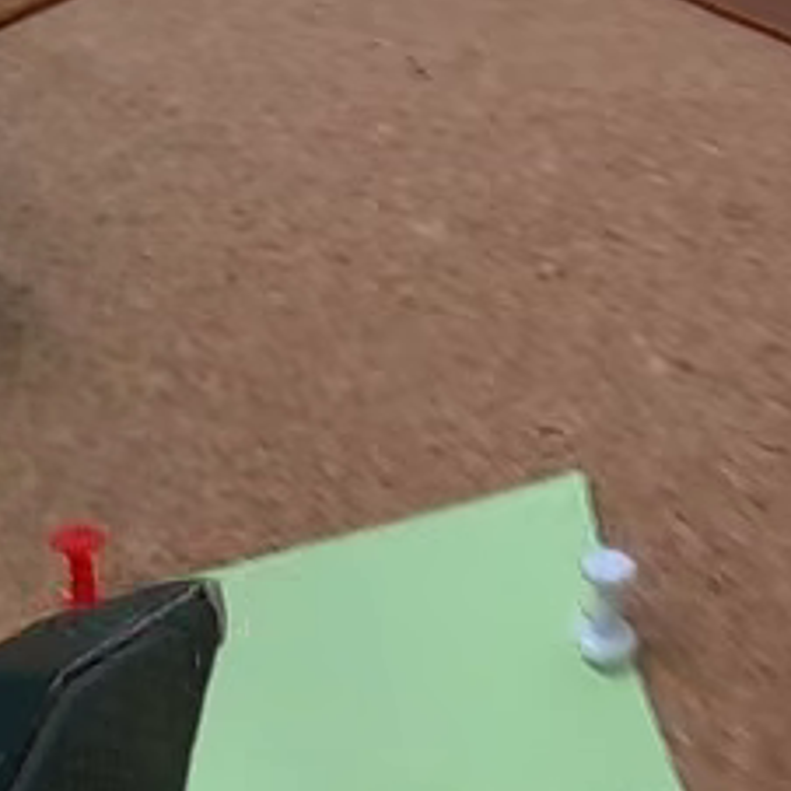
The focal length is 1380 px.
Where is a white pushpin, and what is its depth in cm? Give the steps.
Position in the image: (600, 628)
Opposite edges: (605, 547), (605, 670)
Size in pixels = 670 - 547 = 123 px
Actual size ≈ 1.5 cm
Distance = focal length * actual size / size in pixels = 1380 * 1.5 / 123 = 16.8 cm
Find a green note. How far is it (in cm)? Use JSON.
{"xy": [407, 722], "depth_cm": 16.0}
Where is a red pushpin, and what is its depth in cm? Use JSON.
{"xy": [78, 540], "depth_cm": 16.8}
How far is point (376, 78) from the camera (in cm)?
26.7
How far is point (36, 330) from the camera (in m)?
0.22
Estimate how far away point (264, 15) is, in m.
0.29
